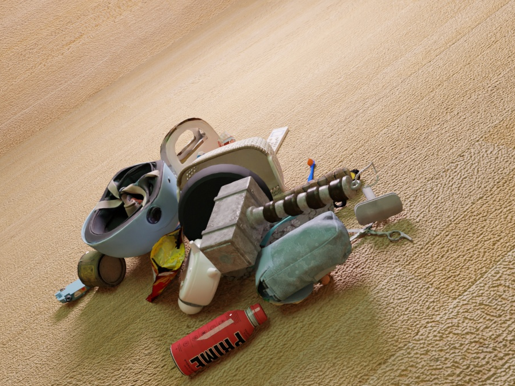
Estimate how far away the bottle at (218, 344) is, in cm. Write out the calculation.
Opposite edges: (175, 363), (264, 311)
Actual size across the view: about 18.3 cm
Apparent size = sqrt((264 - 175)^2 + (363 - 311)^2) = 103 px
Focal length: about 530 px
Distance = focal length * actual size / apparent size = 530 * 18.3 / 103 = 94.2 cm
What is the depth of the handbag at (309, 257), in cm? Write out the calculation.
Opposite edges: (257, 291), (346, 229)
Actual size across the view: about 19.5 cm
Apparent size = sqrt((346 - 257)^2 + (291 - 229)^2) = 108 px
Distance = focal length * actual size / apparent size = 530 * 19.5 / 108 = 95.7 cm
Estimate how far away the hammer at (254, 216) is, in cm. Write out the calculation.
Opposite edges: (212, 264), (349, 174)
Actual size across the view: about 28.8 cm
Apparent size = sqrt((349 - 212)^2 + (264 - 174)^2) = 164 px
Distance = focal length * actual size / apparent size = 530 * 28.8 / 164 = 93.1 cm
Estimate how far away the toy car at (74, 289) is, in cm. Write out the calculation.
Opposite edges: (58, 300), (84, 284)
Actual size across the view: about 7.7 cm
Apparent size = sqrt((84 - 58)^2 + (300 - 284)^2) = 31 px
Distance = focal length * actual size / apparent size = 530 * 7.7 / 31 = 131.6 cm
